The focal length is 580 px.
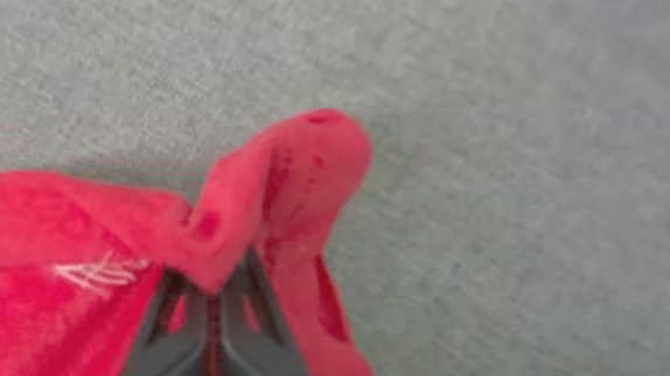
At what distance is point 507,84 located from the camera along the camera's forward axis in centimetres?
15.5

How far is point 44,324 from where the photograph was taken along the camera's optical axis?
0.396ft

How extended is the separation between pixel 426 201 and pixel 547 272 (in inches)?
1.33

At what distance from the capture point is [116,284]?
0.395ft

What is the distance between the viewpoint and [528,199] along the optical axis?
0.153 m

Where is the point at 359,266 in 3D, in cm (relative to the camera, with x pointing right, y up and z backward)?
(0.5, -1.9, -14.4)

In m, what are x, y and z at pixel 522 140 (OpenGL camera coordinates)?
(0.044, 0.011, -0.155)

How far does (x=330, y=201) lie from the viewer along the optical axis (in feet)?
0.443

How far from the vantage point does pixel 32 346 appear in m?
0.120

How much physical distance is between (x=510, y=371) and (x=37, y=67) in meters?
0.139

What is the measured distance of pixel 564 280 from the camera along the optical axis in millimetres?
153

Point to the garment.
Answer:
(277, 173)

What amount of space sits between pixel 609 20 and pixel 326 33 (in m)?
0.071

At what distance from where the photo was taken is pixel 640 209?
15.9 centimetres
